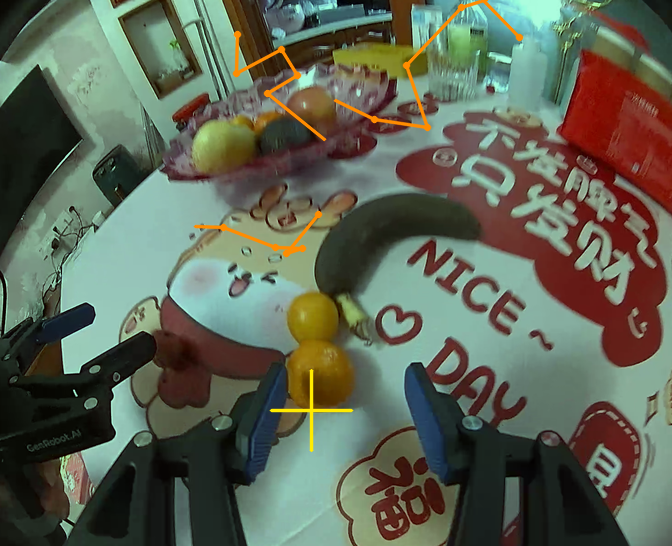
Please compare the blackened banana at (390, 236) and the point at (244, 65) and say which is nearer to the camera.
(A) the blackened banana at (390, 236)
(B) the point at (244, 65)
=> A
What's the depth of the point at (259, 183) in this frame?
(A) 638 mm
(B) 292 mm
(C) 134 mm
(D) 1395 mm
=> B
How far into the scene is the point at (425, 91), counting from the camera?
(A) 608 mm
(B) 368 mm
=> B
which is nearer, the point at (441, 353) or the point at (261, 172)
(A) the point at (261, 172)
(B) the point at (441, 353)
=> B
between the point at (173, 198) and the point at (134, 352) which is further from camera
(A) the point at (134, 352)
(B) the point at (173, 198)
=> B
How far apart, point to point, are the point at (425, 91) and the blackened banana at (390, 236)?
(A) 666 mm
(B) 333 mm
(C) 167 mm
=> B
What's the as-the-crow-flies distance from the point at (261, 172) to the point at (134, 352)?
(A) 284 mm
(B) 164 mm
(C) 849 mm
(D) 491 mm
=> B
